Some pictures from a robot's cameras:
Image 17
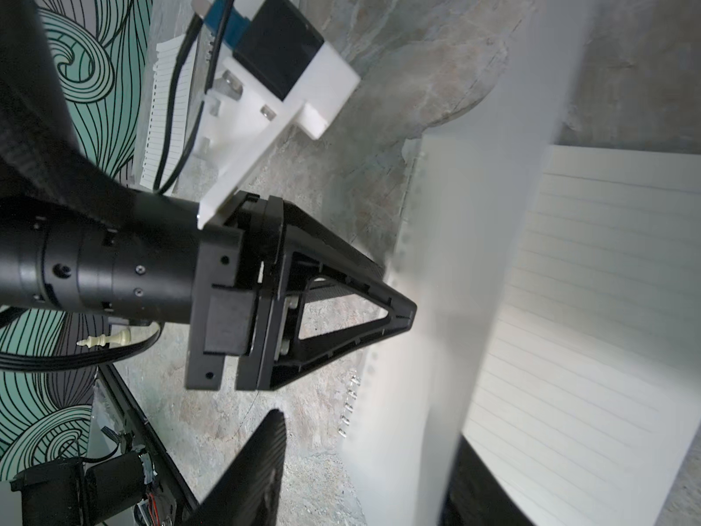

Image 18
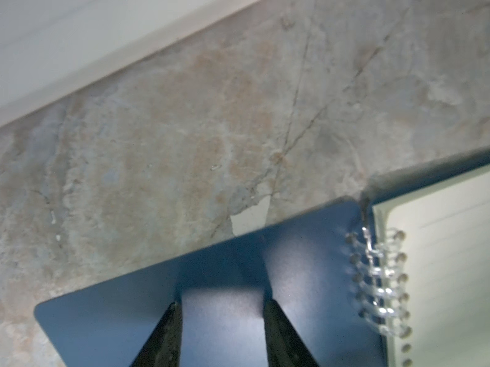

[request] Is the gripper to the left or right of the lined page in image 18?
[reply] Left.
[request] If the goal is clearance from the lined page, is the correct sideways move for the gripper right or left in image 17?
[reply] Left.
